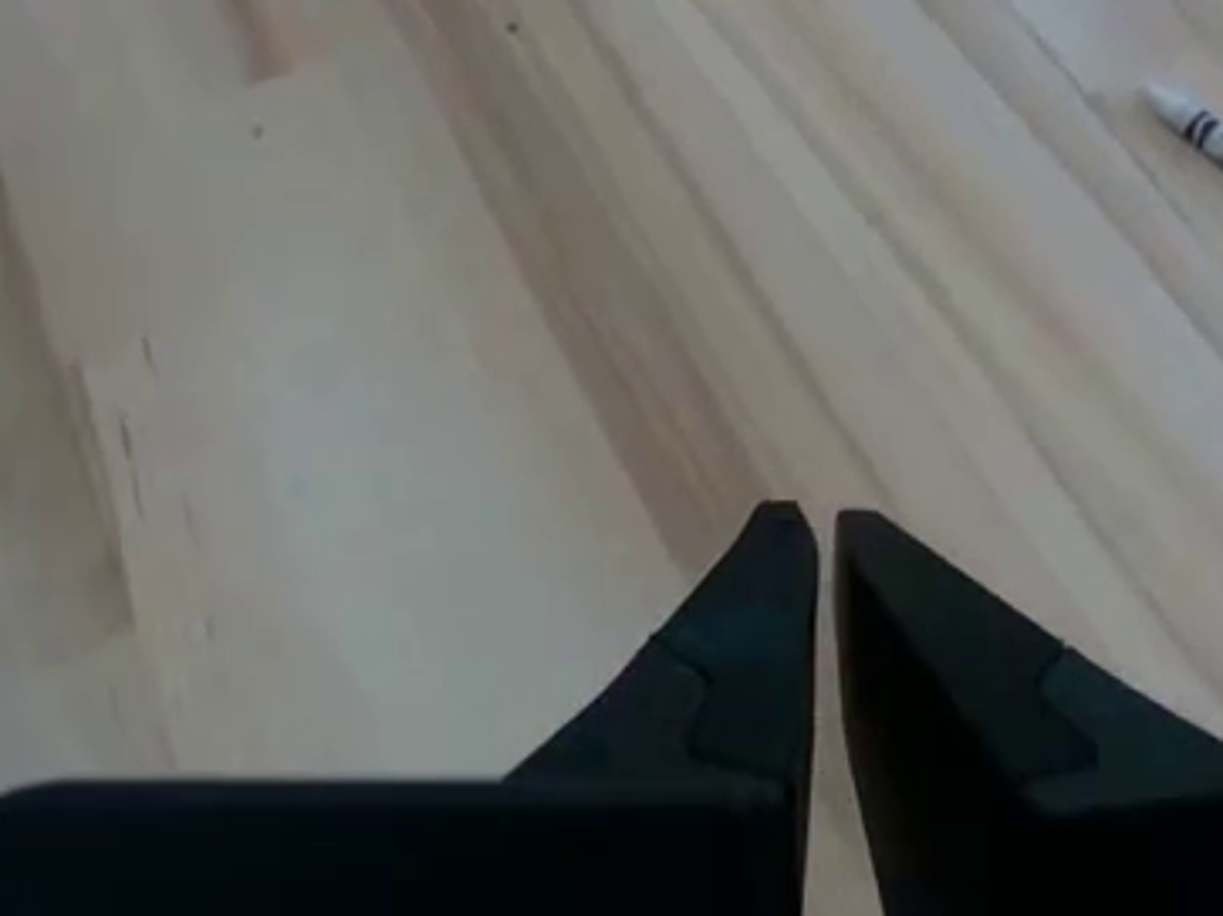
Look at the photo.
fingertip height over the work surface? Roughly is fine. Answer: 13 cm
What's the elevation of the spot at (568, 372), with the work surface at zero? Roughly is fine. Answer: 0 cm
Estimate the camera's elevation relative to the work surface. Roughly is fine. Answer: 24 cm
